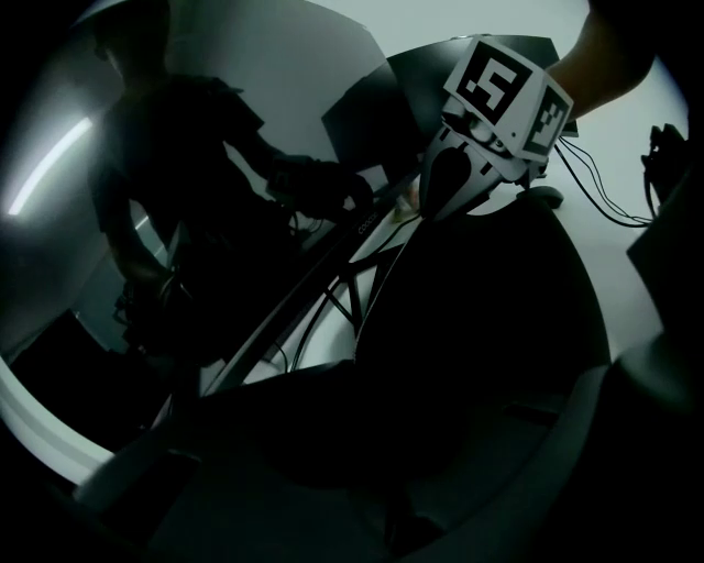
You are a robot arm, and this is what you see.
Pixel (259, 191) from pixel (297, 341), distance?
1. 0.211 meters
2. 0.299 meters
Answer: 1. 0.211 meters
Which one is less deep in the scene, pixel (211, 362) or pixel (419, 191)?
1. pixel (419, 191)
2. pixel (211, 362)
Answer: 2. pixel (211, 362)
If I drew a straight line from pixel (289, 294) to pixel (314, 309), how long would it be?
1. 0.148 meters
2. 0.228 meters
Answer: 1. 0.148 meters
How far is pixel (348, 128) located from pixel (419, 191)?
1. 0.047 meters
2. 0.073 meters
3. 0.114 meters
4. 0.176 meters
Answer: 3. 0.114 meters
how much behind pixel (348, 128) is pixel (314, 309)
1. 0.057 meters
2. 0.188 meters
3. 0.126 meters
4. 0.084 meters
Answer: 3. 0.126 meters
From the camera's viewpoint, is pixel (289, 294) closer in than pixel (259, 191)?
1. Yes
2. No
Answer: 2. No
